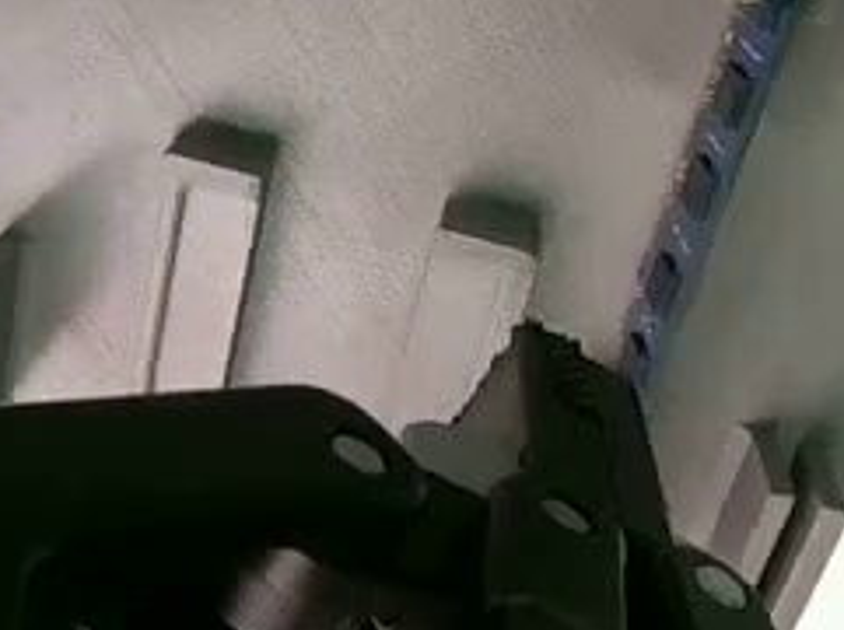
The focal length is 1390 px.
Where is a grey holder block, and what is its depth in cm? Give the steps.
Position in the image: (218, 162)
Edges: (162, 255), (249, 262)
Size in pixels = sqrt((249 - 162)**2 + (262 - 255)**2) = 87 px
Actual size ~ 1.5 cm
Distance = focal length * actual size / size in pixels = 1390 * 1.5 / 87 = 24.0 cm
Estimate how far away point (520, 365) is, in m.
0.158
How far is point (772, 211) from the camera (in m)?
0.237
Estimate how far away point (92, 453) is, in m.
0.101
